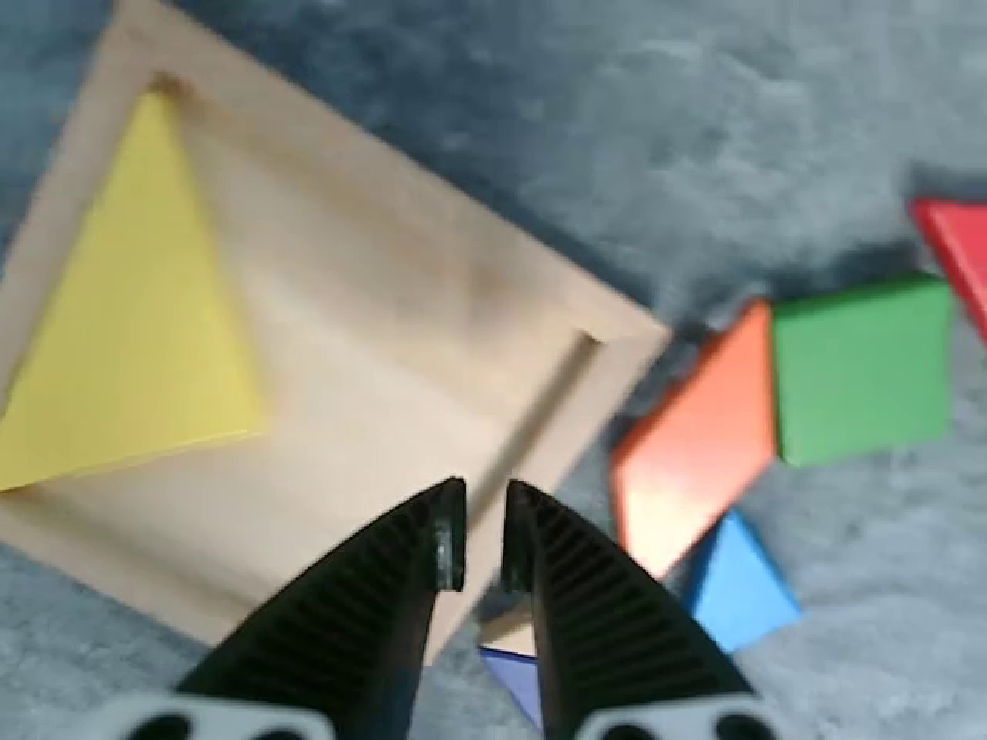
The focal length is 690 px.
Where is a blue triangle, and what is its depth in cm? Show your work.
Position in the image: (737, 597)
Edges: (702, 543), (763, 636)
Size in pixels = √((763 − 702)² + (636 − 543)²) = 111 px
Actual size ≈ 2.6 cm
Distance from the camera = focal length × actual size / size in pixels = 690 × 2.6 / 111 = 16.2 cm
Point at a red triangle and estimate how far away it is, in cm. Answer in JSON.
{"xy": [953, 227], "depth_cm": 13.4}
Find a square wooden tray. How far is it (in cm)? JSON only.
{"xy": [434, 347], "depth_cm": 14.9}
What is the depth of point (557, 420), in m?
0.147
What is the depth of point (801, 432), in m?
0.146
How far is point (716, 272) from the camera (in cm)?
14.6
